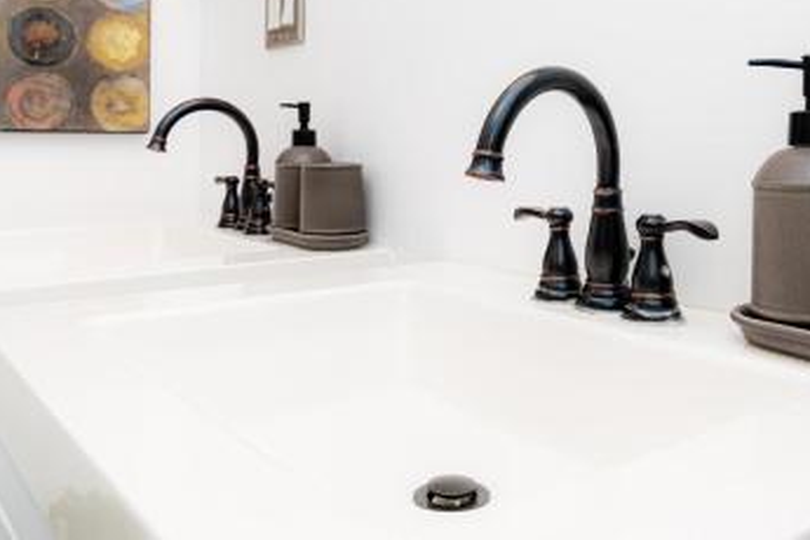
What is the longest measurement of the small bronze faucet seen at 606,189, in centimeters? About 19.5 cm
